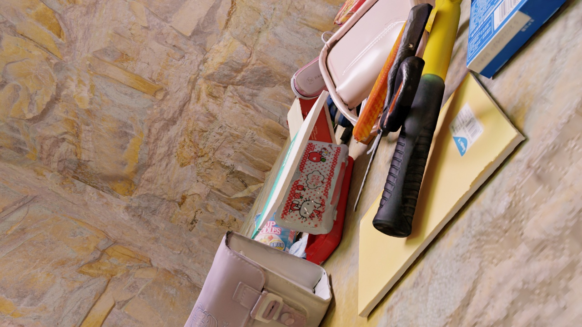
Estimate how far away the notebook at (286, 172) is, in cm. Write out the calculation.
Edges: (319, 95), (256, 234)
Actual span: about 23.1 cm
Apparent span = sqrt((319 - 256)^2 + (234 - 95)^2) = 153 px
Focal length: about 420 px
Depth = focal length * actual span / apparent span = 420 * 23.1 / 153 = 63.4 cm
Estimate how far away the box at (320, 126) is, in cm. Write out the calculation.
Edges: (285, 121), (331, 121)
Actual span: about 9.0 cm
Apparent span = 331 - 285 = 46 px
Depth = focal length * actual span / apparent span = 420 * 9.0 / 46 = 82.2 cm
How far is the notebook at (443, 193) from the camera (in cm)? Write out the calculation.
Edges: (517, 129), (357, 310)
Actual span: about 22.2 cm
Apparent span = sqrt((517 - 357)^2 + (310 - 129)^2) = 242 px
Depth = focal length * actual span / apparent span = 420 * 22.2 / 242 = 38.5 cm
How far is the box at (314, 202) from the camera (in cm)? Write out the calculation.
Edges: (327, 142), (307, 260)
Actual span: about 18.2 cm
Apparent span = sqrt((327 - 307)^2 + (260 - 142)^2) = 120 px
Depth = focal length * actual span / apparent span = 420 * 18.2 / 120 = 63.7 cm
